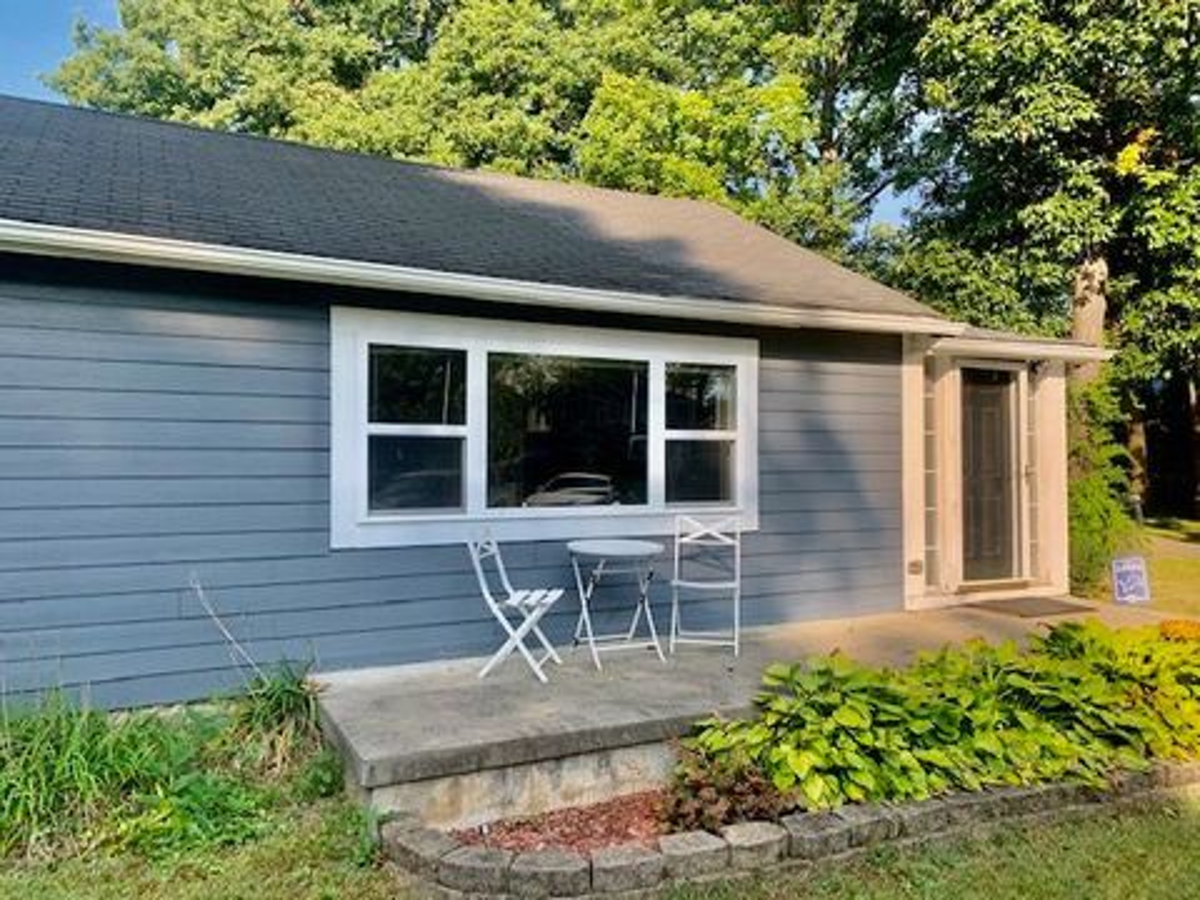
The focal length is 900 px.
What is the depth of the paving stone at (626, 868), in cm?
309.4
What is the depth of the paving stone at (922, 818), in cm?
355.9
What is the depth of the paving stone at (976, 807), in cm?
366.8
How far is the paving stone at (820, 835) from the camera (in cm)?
337.5
